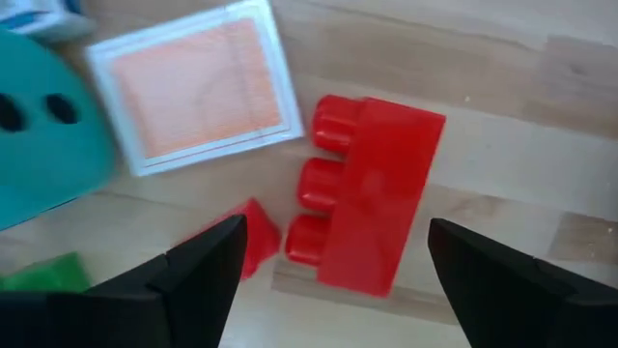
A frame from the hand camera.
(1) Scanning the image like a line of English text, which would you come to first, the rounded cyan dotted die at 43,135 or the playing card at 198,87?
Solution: the rounded cyan dotted die
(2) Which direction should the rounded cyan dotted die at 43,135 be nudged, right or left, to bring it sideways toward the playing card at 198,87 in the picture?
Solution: right
